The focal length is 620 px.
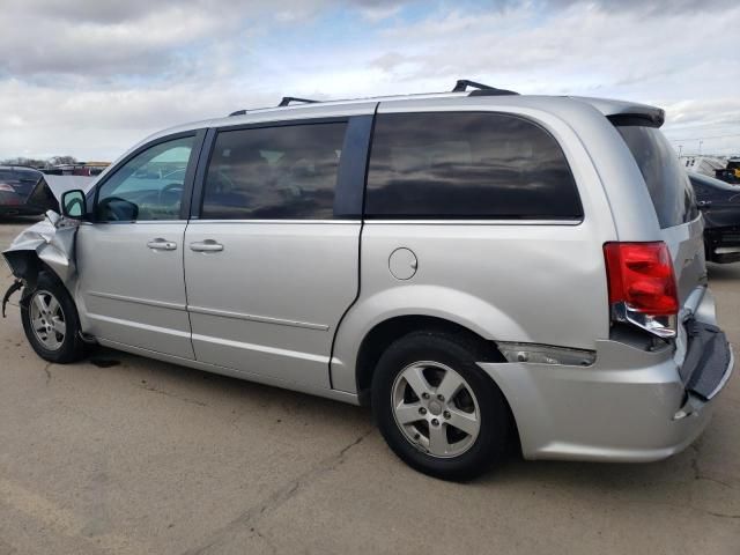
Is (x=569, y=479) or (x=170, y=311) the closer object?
(x=569, y=479)

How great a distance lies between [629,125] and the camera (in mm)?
2836

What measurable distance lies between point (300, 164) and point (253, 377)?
1.28 m

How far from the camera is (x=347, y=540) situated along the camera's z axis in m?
2.58

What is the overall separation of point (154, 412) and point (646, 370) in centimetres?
289

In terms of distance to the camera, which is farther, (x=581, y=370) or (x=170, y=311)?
(x=170, y=311)

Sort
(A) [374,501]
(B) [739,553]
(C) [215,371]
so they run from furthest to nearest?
(C) [215,371], (A) [374,501], (B) [739,553]

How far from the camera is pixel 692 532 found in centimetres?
257

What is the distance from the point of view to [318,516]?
2.75m

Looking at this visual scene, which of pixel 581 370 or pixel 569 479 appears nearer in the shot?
pixel 581 370

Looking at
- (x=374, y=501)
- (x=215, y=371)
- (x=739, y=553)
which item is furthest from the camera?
(x=215, y=371)

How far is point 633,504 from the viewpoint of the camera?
279 cm

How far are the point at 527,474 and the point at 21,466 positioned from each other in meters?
2.60

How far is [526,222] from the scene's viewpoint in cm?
263

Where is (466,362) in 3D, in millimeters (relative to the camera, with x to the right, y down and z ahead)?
(435, 382, 2773)

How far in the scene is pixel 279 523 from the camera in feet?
8.87

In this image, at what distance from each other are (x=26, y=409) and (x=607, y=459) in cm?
348

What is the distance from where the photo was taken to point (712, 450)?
3.27m

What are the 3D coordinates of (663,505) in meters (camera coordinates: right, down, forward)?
(1.32, 1.03, 2.78)

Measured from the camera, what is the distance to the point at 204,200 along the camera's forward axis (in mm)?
3738

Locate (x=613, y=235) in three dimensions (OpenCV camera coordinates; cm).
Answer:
(97, -17, 245)

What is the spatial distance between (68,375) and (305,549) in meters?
2.87

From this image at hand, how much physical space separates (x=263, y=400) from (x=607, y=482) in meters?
2.15
